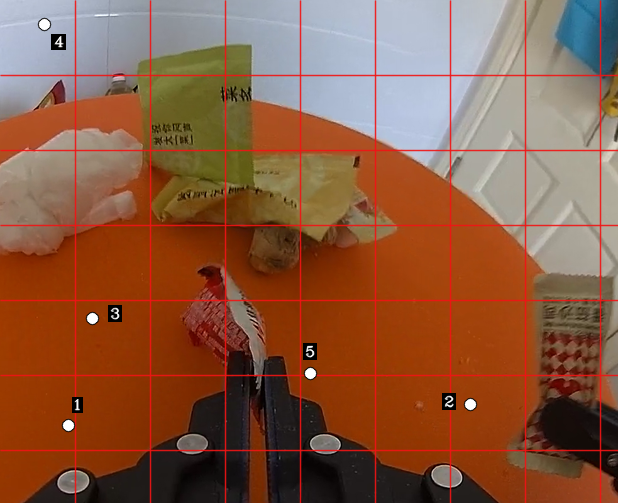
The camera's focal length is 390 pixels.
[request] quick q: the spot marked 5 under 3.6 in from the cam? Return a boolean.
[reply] false
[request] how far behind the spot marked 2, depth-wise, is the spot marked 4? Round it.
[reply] 17 in
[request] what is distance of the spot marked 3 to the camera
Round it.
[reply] 6 in
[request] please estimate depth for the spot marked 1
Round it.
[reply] 5 in
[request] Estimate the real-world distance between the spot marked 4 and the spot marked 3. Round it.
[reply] 35 in
